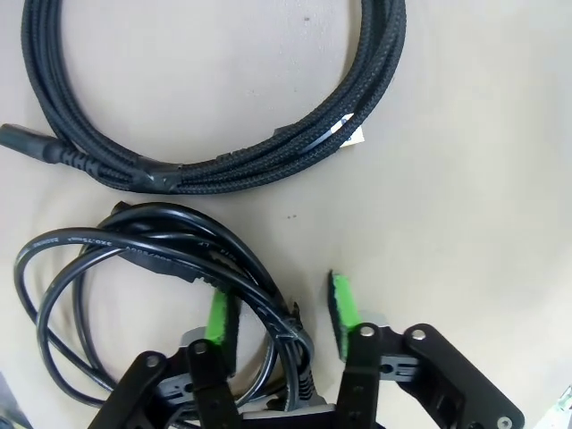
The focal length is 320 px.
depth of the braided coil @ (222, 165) 0.120 metres
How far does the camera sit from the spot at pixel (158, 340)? 0.164 metres
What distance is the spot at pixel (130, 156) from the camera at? 0.120 metres
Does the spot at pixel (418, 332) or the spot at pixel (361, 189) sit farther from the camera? The spot at pixel (361, 189)
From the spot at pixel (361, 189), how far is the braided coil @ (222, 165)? 0.060 metres
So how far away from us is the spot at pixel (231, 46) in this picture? 0.114 metres
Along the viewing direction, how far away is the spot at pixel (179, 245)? 0.125 metres
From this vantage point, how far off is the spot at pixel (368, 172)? 0.136 metres
